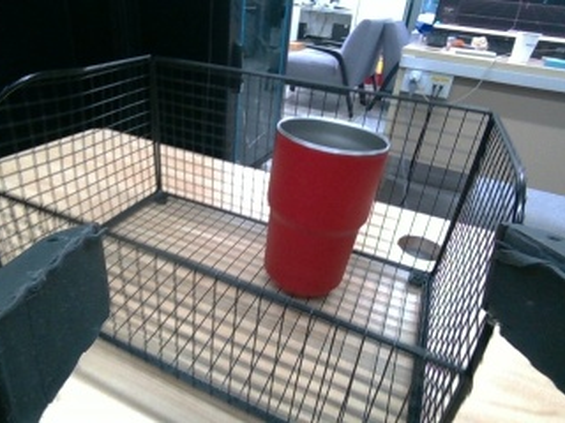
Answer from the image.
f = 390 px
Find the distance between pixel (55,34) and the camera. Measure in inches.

Close to 47.6 inches.

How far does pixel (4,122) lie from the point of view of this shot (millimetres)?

The depth is 1070 millimetres.

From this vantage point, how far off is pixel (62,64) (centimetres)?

It's roughly 126.6 centimetres from the lens.

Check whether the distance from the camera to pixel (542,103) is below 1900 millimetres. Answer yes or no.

Yes.

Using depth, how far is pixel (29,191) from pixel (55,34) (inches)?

About 40.3 inches, straight-line.

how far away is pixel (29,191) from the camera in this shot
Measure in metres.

It's 0.462 metres away.

